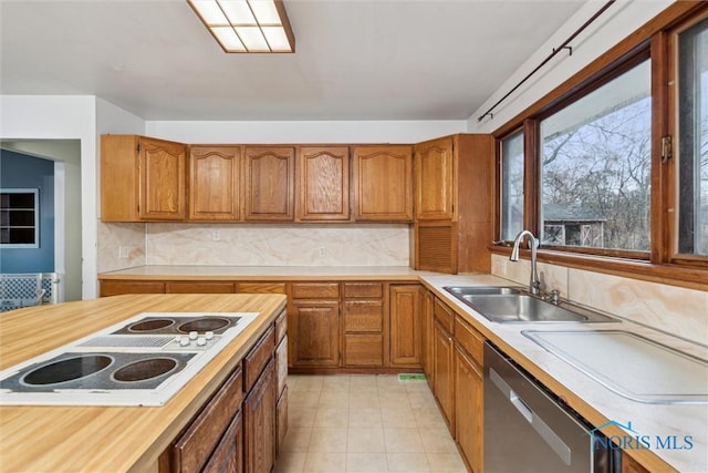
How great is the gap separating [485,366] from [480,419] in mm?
277

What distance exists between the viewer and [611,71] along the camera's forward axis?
1.58m

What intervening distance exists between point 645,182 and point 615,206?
0.20 metres

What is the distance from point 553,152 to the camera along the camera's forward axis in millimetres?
2148

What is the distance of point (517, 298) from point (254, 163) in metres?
2.56

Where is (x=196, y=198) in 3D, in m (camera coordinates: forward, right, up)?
(3.23, -1.55, 0.37)

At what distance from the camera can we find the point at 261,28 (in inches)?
67.7

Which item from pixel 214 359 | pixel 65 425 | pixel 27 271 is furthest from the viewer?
pixel 27 271

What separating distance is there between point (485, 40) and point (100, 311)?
262 centimetres

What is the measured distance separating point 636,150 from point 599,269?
567 millimetres

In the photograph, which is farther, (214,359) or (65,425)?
(214,359)

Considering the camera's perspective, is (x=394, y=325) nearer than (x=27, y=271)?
Yes

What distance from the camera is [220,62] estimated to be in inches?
90.8

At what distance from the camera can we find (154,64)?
2346 mm

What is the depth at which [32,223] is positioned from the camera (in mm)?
4406

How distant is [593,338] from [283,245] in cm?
286

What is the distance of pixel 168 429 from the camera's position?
0.68 meters

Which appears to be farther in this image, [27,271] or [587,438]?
[27,271]

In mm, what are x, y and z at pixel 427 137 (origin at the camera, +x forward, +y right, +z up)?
(3496, 783, 1048)

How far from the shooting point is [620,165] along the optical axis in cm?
160

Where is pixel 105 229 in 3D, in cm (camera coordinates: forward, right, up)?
(301, -227, 6)

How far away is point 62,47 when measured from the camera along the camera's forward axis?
2.13 metres

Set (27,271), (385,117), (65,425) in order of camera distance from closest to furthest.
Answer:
(65,425), (385,117), (27,271)
